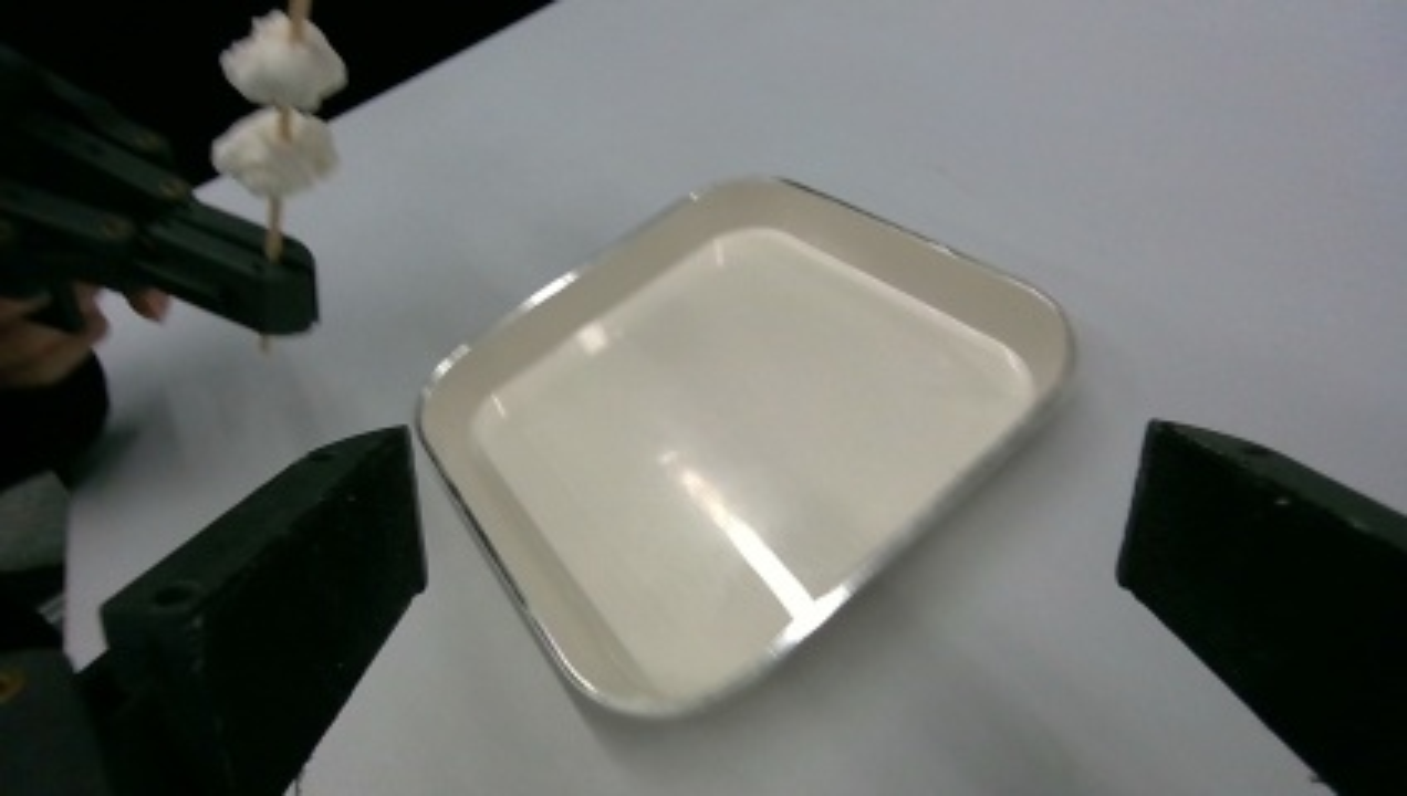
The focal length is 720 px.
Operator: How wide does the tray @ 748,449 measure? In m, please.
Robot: From the image, the width of the tray @ 748,449 is estimated at 0.150 m.
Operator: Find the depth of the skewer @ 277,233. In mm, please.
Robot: The distance from the camera to the skewer @ 277,233 is 191 mm.
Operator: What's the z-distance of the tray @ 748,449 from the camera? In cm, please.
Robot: The distance between the lens and the tray @ 748,449 is 19.8 cm.
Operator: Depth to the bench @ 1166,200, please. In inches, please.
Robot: Seen from the camera, the bench @ 1166,200 lies at a depth of 8.7 in.
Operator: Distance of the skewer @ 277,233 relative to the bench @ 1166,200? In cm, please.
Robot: The bench @ 1166,200 and the skewer @ 277,233 sit about 26.0 cm from each other.
